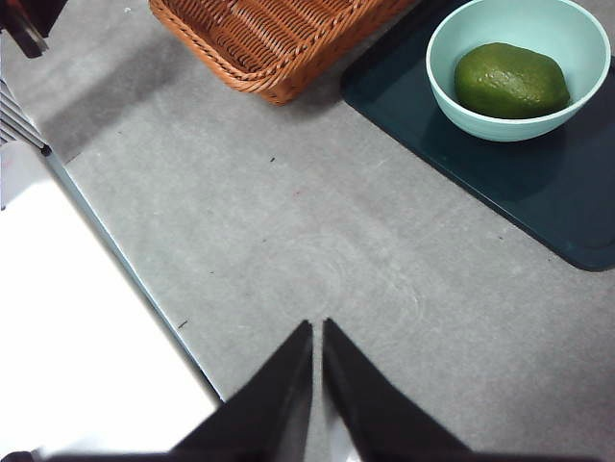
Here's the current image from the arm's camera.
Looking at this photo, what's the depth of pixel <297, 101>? About 40.2 cm
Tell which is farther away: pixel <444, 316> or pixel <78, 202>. Pixel <78, 202>
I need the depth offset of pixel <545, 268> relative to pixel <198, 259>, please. About -6.0 cm
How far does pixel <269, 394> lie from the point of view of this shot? About 8.2 cm
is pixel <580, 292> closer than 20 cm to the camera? No
